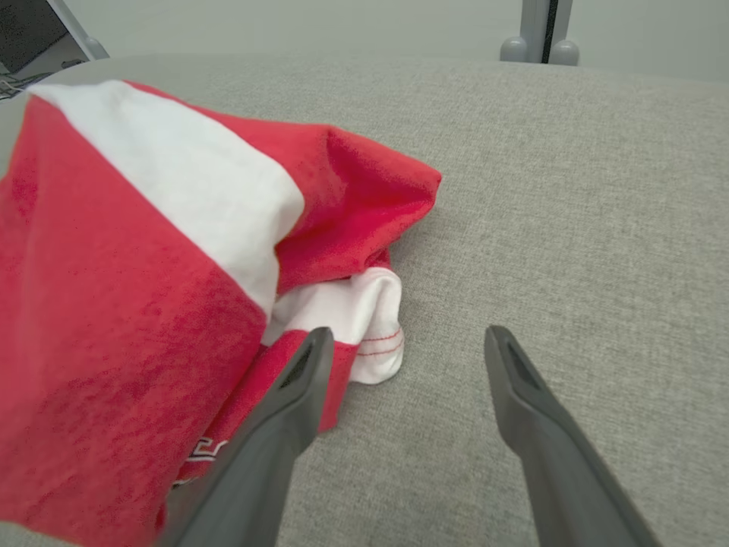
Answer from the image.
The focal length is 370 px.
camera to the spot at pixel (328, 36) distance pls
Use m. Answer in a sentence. The camera is separated from the spot at pixel (328, 36) by 0.666 metres.
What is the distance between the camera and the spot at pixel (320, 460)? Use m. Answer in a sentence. The distance from the camera to the spot at pixel (320, 460) is 0.127 metres.
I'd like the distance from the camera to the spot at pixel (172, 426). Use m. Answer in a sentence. In this image, the depth of the spot at pixel (172, 426) is roughly 0.105 metres.
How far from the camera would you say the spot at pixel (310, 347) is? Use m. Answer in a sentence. Looking through the camera, the spot at pixel (310, 347) is about 0.092 metres away.
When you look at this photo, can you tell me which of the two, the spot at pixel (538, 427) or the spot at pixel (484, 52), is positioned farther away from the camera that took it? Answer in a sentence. As for the spot at pixel (538, 427) and the spot at pixel (484, 52), the farther away is the spot at pixel (484, 52).
